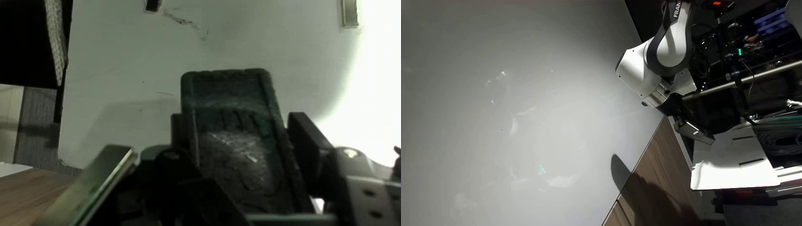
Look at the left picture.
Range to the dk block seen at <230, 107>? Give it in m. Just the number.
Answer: 0.156
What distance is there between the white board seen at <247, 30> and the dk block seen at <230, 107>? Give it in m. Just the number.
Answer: 0.141
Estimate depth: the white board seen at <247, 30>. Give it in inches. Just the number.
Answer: 11.0
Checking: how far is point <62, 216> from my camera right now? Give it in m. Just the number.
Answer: 0.091
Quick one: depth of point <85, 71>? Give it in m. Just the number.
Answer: 0.303
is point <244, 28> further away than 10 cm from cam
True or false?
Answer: True
